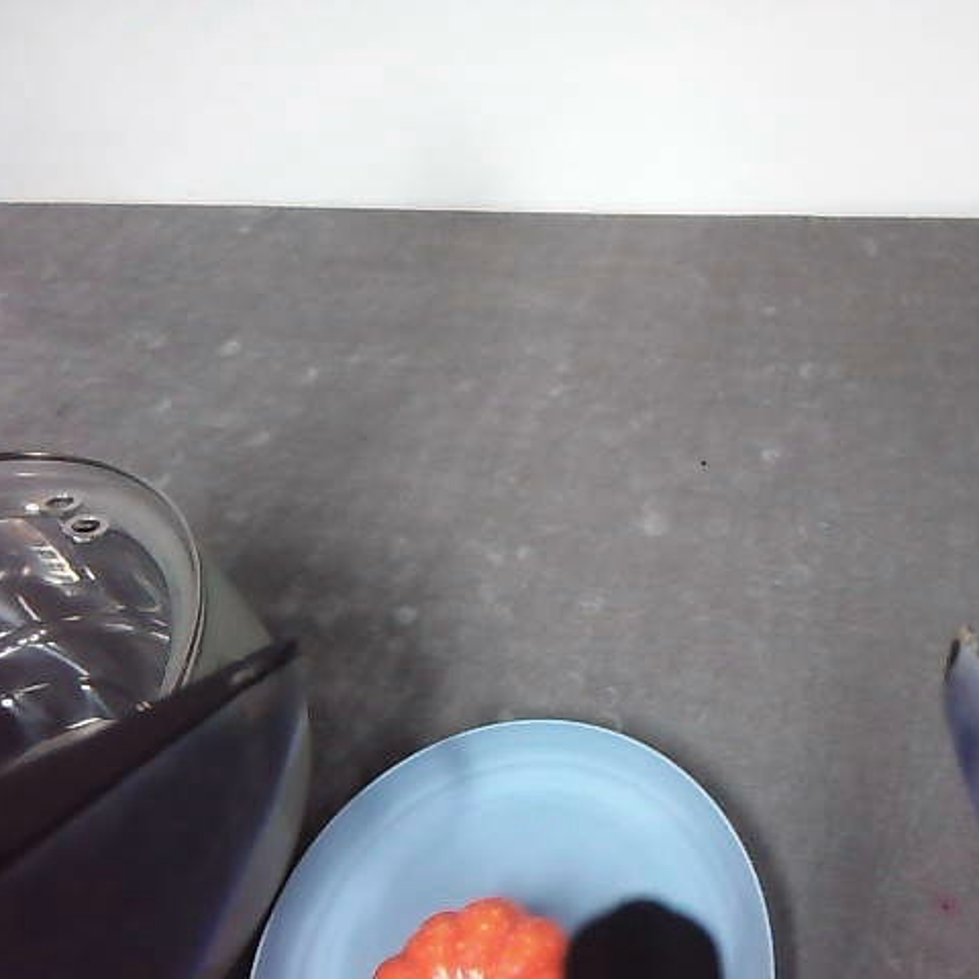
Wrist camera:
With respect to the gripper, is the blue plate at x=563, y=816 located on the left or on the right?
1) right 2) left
2) left
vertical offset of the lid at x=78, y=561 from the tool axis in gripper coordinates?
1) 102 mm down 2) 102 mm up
1) 102 mm down
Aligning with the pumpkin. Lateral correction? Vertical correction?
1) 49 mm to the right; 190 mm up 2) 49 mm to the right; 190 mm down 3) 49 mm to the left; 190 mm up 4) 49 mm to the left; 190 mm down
4) 49 mm to the left; 190 mm down
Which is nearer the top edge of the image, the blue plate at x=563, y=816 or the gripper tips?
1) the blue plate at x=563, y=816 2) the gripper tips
2) the gripper tips
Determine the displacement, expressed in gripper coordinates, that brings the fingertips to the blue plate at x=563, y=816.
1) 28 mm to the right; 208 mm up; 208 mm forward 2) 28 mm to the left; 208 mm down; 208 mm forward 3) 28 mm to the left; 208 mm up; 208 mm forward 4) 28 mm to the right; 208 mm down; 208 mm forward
2) 28 mm to the left; 208 mm down; 208 mm forward
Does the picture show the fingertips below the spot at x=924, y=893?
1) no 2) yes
1) no
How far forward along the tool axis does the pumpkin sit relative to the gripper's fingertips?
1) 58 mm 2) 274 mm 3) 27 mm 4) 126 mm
4) 126 mm
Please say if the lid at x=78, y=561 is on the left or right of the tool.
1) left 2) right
1) left
